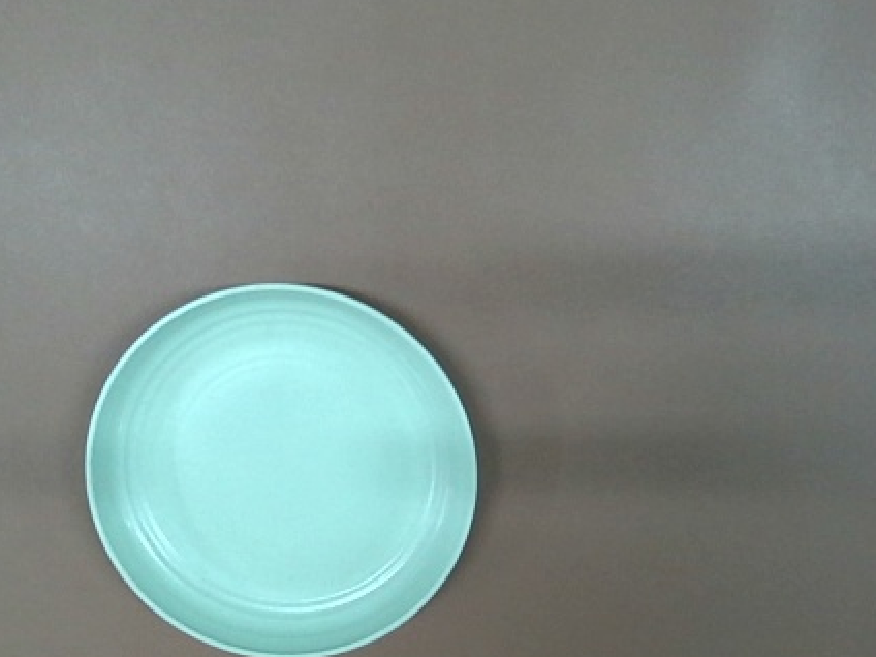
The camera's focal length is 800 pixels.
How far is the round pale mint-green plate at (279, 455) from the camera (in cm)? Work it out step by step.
Real size: about 19.8 cm
Edge pixels: (87, 471), (476, 471)
Apparent size = 476 - 87 = 389 px
Distance from the camera = focal length * real size / apparent size = 800 * 19.8 / 389 = 40.7 cm
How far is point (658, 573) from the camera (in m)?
0.443
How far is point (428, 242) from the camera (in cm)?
40.3
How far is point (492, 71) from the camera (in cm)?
38.3
